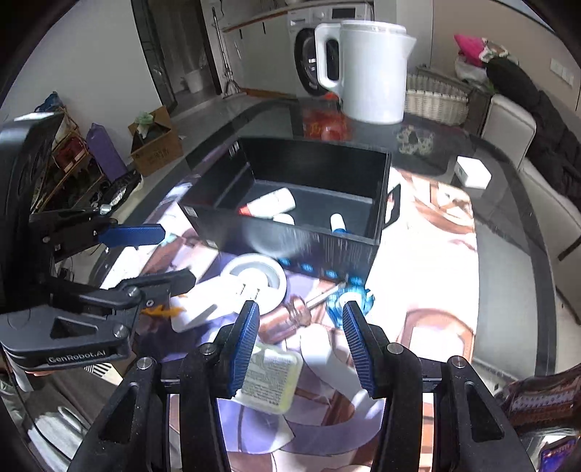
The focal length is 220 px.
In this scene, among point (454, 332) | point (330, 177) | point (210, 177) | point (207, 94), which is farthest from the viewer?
point (207, 94)

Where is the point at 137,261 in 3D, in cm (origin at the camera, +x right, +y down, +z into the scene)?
(-22.0, 1.3, 24.0)

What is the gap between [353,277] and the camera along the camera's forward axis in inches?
7.00

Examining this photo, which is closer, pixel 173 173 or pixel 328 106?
pixel 173 173

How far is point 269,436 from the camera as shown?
5.13 inches

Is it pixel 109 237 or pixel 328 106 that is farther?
pixel 328 106

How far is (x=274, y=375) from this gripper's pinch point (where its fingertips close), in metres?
0.060

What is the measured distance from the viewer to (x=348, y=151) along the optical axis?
0.205 m

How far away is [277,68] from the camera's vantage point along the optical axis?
1373mm

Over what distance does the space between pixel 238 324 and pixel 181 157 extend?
1.568m

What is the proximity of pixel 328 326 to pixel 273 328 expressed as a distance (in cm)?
4.8

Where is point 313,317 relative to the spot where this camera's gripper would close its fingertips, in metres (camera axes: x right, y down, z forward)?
(0.010, 0.020, 0.056)

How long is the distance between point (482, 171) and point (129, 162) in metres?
1.993

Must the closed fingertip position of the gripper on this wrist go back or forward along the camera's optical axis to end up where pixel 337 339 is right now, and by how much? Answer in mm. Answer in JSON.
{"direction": "forward", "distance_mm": 43}

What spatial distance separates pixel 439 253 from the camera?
0.206 metres

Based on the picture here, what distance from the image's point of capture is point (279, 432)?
13.2 centimetres

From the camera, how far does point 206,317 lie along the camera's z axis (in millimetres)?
189

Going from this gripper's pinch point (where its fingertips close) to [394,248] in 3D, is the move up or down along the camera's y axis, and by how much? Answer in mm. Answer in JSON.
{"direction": "up", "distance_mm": 40}

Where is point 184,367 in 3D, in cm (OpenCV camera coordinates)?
(-4.1, 4.1, 6.2)

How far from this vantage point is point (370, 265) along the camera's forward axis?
15.5cm

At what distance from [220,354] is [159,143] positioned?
1.529 m

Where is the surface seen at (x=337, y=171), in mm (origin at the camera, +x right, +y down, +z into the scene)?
(40, -87, 230)

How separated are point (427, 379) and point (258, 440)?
0.148 metres

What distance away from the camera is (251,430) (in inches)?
5.25

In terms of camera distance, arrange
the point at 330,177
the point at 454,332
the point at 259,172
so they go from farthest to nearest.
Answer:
the point at 259,172, the point at 330,177, the point at 454,332

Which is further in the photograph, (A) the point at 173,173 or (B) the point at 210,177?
(A) the point at 173,173

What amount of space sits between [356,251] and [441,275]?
116 mm
